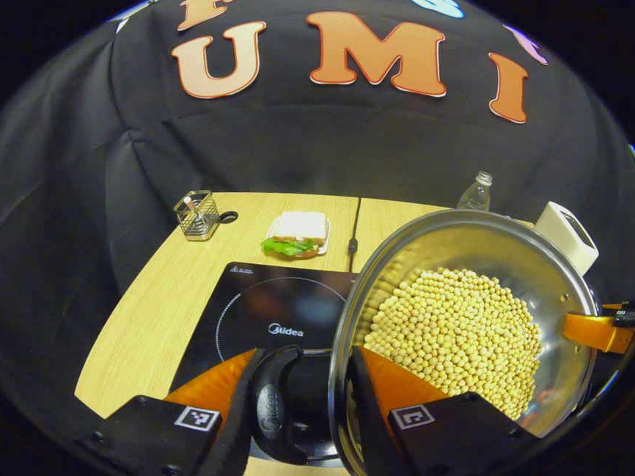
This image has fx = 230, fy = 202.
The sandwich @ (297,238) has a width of 10.3cm.
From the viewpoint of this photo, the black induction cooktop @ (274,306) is 29.2cm away.
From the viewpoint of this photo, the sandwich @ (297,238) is 41.1cm away.
